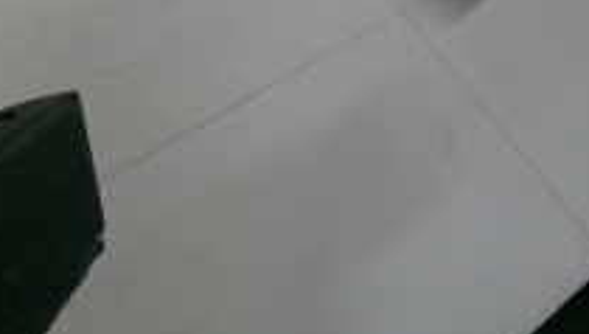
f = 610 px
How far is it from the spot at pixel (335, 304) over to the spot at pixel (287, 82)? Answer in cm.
About 7.0 cm, straight-line.
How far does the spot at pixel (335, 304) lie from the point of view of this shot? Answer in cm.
Estimated at 16.9 cm.
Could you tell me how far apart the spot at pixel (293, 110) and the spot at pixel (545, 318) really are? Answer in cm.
Approximately 9.9 cm.
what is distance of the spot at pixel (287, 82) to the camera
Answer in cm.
Around 19.3 cm.
